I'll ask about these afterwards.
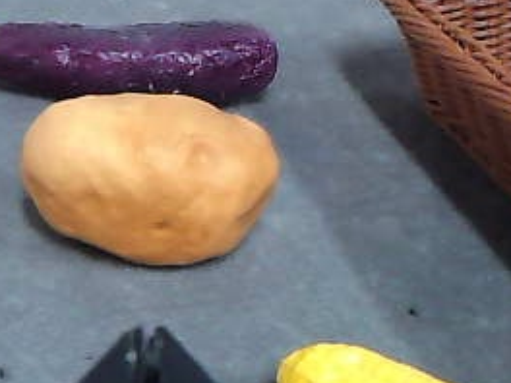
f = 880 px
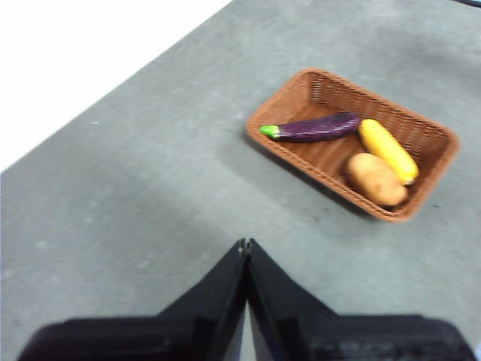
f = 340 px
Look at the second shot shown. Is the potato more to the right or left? Right
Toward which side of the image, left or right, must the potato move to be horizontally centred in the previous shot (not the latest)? Right
